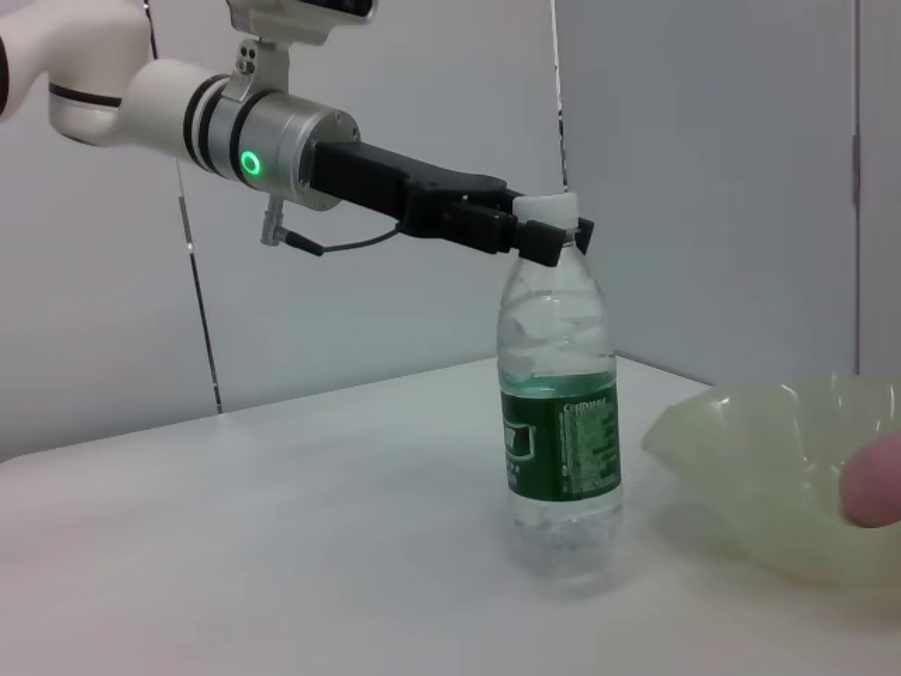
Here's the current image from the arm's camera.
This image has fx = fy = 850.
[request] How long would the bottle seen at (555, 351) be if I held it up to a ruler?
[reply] about 20.6 centimetres
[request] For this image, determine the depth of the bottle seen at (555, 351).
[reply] about 43.7 centimetres
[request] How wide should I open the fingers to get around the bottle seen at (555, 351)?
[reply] about 6.0 centimetres
